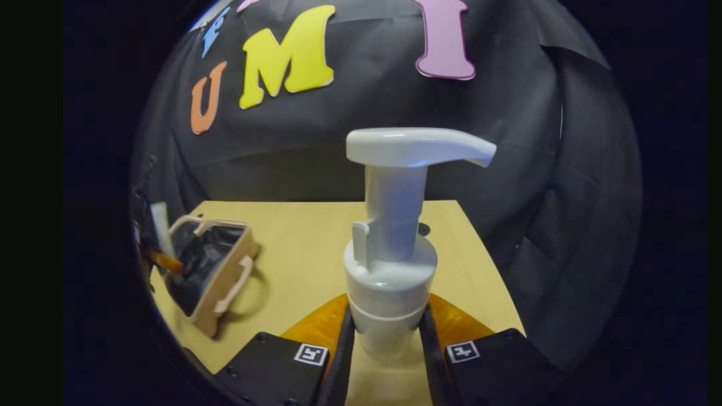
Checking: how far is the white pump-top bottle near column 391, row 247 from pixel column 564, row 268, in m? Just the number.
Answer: 0.804
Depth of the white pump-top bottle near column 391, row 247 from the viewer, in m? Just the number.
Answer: 0.086
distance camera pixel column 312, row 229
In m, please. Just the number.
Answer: 0.581
